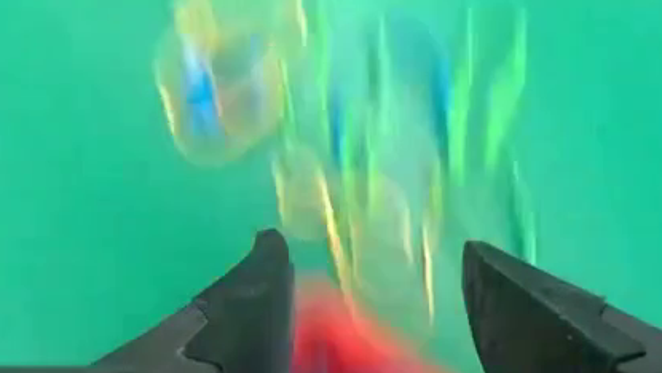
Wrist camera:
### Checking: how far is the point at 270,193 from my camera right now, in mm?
223 mm.

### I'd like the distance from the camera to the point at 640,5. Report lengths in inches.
9.7 in.

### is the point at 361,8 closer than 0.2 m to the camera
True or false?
False.

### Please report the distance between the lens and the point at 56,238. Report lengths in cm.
21.5 cm.

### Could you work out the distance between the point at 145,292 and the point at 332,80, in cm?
12.0 cm.

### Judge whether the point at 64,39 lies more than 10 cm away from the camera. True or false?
True.

